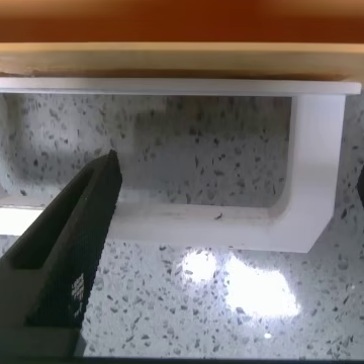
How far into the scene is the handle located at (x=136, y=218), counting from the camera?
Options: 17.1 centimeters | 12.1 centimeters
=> 12.1 centimeters
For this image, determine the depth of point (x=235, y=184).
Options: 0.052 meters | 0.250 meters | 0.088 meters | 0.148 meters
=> 0.148 meters
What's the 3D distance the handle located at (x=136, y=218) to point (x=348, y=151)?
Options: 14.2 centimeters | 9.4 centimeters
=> 9.4 centimeters
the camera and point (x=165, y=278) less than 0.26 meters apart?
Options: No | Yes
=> Yes
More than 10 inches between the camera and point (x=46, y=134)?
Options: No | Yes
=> No
